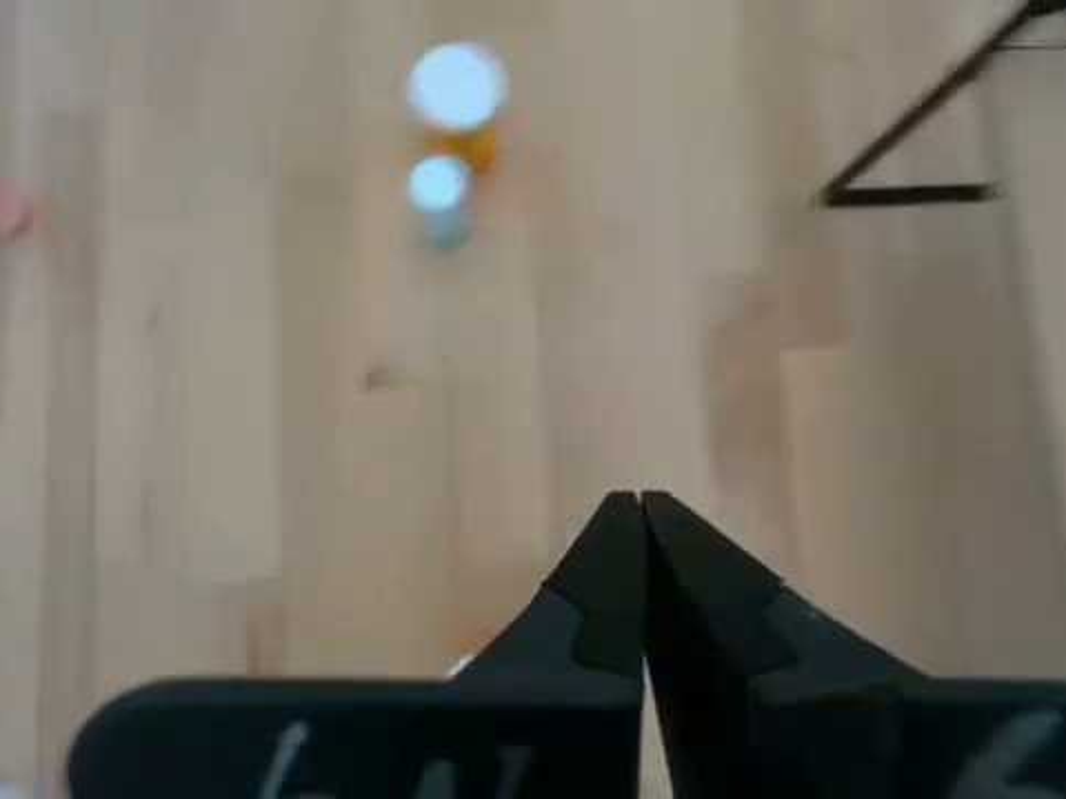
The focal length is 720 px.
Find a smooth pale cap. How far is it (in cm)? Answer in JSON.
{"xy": [440, 178], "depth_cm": 35.1}
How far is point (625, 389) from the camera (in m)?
0.406
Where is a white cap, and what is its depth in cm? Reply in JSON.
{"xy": [460, 76], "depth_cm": 35.6}
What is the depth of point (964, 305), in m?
0.430
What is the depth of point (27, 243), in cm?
39.1
